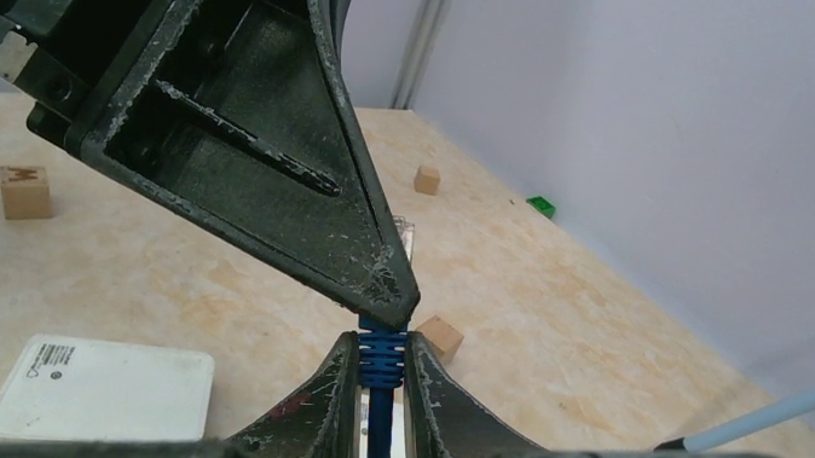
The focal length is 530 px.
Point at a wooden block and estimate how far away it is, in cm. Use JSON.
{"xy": [24, 179], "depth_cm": 39.0}
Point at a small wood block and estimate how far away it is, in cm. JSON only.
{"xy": [427, 178], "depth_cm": 64.6}
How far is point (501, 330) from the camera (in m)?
0.487
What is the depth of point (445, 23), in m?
0.831
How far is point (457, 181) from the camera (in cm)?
71.7
